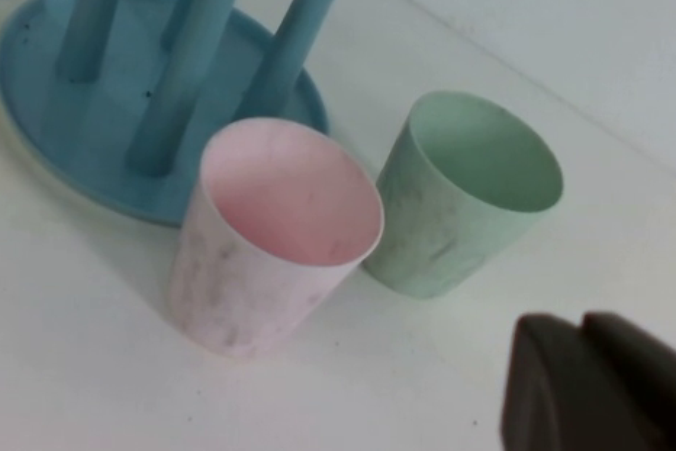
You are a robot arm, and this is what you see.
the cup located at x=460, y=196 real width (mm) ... 69
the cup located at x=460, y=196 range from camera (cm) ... 38
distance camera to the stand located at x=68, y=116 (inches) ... 18
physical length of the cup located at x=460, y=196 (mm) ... 104
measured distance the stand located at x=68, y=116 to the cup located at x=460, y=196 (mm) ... 199
